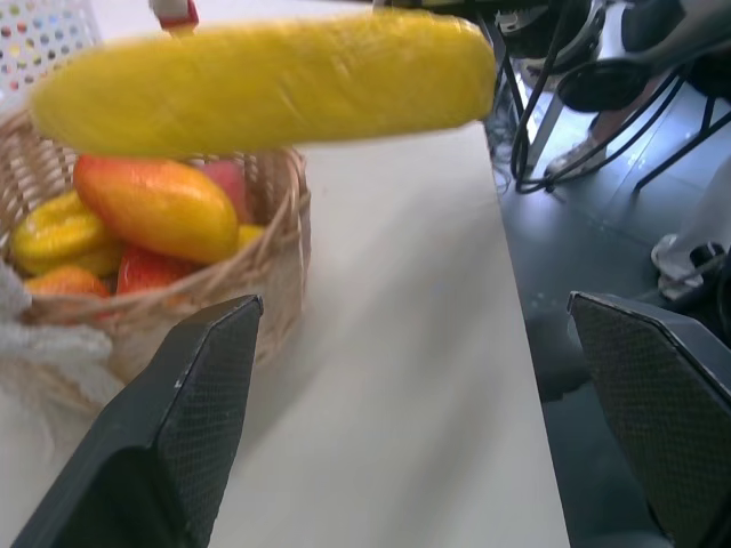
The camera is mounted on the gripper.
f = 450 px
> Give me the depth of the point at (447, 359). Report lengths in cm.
roughly 29.7 cm
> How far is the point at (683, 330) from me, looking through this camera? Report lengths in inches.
roughly 2.8 in
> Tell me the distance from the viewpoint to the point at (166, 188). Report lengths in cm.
roughly 25.3 cm
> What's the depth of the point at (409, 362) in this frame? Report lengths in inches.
roughly 11.5 in
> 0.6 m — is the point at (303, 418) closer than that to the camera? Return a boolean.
true
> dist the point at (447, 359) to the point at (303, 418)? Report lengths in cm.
roughly 10.0 cm
